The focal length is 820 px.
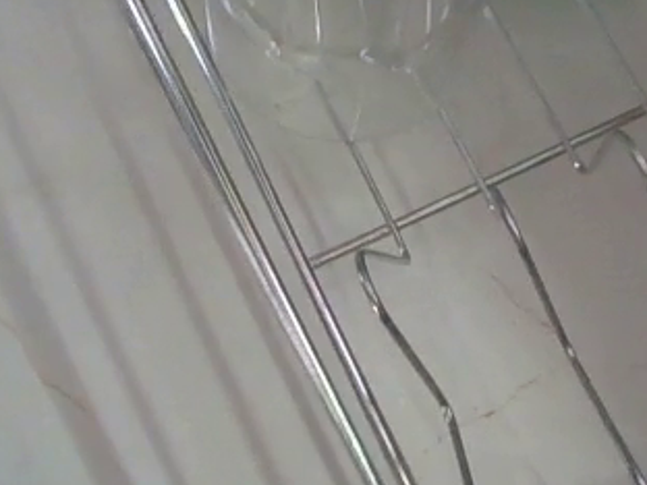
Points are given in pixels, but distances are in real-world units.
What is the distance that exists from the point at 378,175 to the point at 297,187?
0.027 m

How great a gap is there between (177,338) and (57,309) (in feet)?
0.124

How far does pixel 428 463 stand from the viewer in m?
0.249

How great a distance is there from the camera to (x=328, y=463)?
0.250 metres

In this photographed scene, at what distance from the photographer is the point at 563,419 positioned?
251 mm

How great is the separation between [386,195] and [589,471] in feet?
0.357

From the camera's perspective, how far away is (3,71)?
0.900ft

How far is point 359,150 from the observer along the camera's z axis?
26.8cm

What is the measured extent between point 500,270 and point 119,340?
0.122 metres

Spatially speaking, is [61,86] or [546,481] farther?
[61,86]

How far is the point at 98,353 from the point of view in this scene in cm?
25.6

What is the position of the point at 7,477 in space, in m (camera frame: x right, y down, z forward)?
(-0.093, 0.070, 0.249)

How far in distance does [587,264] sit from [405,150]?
0.232 ft

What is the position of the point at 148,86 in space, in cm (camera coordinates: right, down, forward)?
(-5.7, -5.1, 27.3)

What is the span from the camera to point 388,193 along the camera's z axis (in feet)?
0.871

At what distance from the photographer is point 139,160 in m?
0.268

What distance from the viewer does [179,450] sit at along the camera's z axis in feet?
0.821

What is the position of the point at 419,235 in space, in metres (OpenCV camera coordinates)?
(0.032, -0.002, 0.263)

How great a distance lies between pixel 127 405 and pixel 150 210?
61 mm
